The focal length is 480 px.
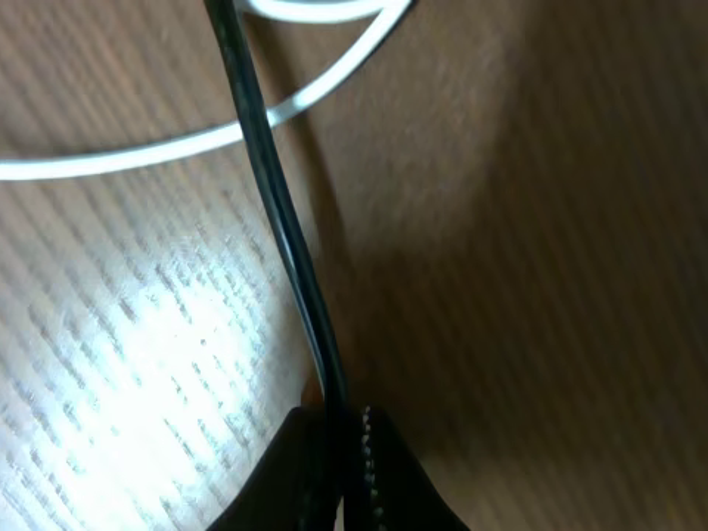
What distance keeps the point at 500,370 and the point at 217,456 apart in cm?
6.1

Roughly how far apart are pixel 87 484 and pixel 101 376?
26mm

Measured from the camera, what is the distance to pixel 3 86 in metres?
0.085

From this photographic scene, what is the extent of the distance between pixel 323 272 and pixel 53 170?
0.175ft

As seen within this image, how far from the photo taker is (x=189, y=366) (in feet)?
0.313

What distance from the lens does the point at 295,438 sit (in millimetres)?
77

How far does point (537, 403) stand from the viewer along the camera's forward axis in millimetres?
96

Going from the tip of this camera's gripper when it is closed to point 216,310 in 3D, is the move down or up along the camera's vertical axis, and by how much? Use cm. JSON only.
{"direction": "up", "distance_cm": 2.5}

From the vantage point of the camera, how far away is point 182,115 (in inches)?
3.39

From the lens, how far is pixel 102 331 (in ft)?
0.309

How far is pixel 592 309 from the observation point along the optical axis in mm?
93

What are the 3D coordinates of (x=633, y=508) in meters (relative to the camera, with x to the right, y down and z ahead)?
(0.058, 0.051, 0.101)

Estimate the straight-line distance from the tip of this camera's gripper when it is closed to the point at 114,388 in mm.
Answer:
46

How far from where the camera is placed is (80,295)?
0.093 metres

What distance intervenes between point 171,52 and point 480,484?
0.103m

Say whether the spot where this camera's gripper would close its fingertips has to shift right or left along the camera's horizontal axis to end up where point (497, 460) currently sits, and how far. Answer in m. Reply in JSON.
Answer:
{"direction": "right", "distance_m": 0.033}

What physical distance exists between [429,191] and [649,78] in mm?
42

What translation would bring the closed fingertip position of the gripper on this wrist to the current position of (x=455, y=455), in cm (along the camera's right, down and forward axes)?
(2.4, 0.5, 0.4)

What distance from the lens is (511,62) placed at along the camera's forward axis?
84mm

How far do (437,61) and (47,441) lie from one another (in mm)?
109

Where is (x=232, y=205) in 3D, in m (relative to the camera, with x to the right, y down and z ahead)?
(-0.023, -0.011, 0.089)

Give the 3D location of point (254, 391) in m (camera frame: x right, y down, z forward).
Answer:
(-0.020, 0.026, 0.096)
